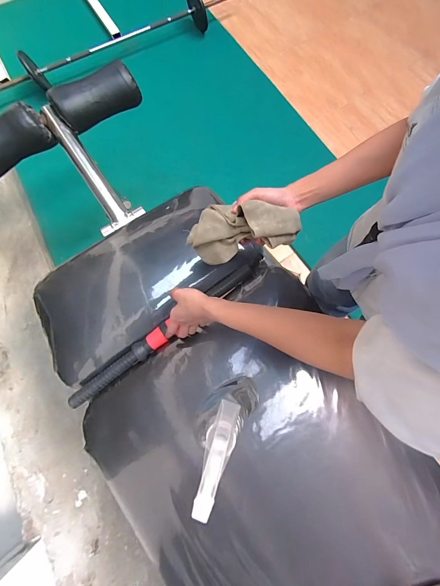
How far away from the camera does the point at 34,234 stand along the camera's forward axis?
1.28 m

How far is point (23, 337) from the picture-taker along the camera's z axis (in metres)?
1.23

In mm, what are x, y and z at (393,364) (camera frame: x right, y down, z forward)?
(133, 48, 230)

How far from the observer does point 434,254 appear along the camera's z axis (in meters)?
0.19

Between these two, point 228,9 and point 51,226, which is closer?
point 51,226

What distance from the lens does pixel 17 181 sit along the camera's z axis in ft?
4.14

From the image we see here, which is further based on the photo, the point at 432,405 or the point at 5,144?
the point at 5,144

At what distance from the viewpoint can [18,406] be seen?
1.19 metres

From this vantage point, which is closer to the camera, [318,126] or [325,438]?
[325,438]

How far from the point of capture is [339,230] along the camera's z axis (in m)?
1.18

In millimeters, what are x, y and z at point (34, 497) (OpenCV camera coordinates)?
(-563, 593, 1148)

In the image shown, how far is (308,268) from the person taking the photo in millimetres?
1215

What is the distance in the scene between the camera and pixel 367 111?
1338mm

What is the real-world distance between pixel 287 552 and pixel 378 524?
143 millimetres

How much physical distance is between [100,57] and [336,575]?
1.94 metres

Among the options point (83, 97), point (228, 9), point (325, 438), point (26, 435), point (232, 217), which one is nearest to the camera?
point (232, 217)

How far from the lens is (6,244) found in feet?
4.25

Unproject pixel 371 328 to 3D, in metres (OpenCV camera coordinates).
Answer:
(0.133, 0.024, 0.258)

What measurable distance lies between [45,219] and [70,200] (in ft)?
0.42

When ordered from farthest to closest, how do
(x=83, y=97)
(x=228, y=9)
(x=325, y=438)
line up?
(x=228, y=9) → (x=83, y=97) → (x=325, y=438)

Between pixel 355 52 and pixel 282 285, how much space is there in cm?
182.2

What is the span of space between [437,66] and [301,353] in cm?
213.7

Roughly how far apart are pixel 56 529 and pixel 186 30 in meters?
2.21
